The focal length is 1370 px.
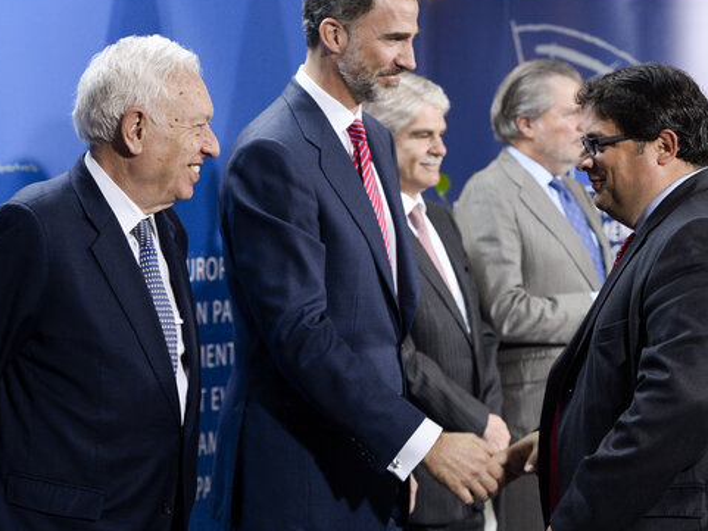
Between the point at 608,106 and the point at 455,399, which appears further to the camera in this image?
the point at 455,399

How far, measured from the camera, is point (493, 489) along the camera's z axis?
116 inches

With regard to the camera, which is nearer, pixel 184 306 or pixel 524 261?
pixel 184 306

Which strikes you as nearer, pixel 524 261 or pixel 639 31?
pixel 524 261

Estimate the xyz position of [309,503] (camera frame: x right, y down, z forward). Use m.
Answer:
(-0.09, 0.49, 2.82)

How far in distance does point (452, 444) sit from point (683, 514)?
25.6 inches

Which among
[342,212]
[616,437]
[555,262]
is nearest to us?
[616,437]

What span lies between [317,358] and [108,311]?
462 mm

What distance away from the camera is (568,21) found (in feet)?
18.9

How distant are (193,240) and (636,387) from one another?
155cm

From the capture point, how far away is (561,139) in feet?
13.7

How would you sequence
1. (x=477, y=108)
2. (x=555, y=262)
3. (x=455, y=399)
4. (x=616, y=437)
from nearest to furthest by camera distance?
(x=616, y=437)
(x=455, y=399)
(x=555, y=262)
(x=477, y=108)

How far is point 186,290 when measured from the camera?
2675 mm

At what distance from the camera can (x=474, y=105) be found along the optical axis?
558cm

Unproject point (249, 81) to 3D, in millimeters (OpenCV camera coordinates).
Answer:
(-280, -494, 3714)

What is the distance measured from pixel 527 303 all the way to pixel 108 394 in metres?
1.76

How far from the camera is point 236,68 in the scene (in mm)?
3671

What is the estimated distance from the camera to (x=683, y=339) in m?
2.27

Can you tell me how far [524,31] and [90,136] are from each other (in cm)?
340

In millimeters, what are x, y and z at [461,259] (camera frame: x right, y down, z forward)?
(296, -16, 3779)

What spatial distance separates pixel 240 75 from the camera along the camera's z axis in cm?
368

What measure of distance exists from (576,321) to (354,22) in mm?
1330

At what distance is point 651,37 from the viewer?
19.3ft
